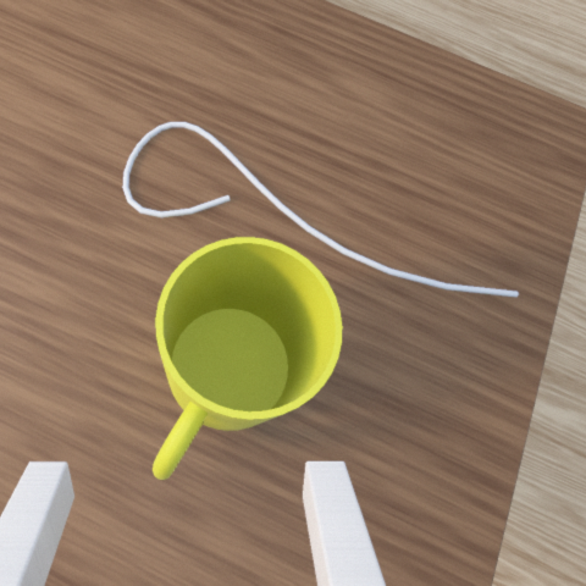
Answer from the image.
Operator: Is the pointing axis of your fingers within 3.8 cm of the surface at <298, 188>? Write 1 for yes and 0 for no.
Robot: 0
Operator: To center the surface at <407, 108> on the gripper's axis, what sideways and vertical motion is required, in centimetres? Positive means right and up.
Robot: 16.0, 5.3
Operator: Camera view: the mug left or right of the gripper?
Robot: right
